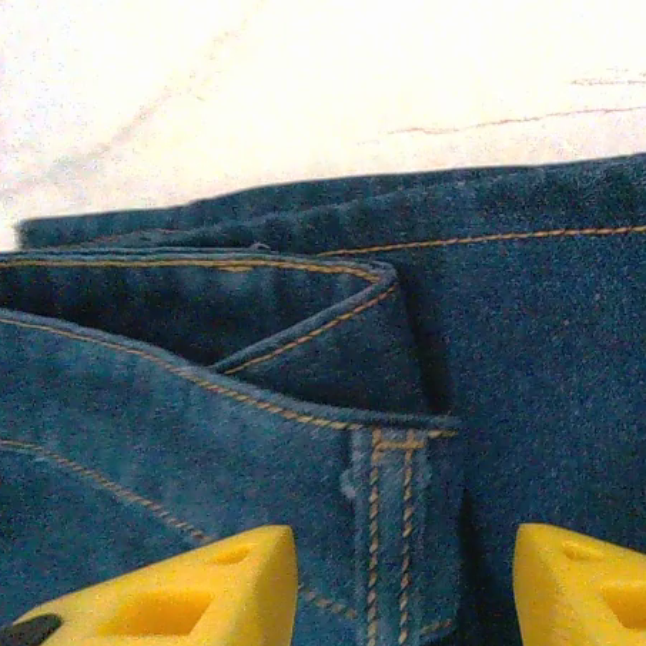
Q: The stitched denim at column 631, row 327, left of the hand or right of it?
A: Right.
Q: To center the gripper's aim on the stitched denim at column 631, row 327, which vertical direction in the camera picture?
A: Up.
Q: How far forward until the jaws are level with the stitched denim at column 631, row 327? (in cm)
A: 3.3 centimeters.
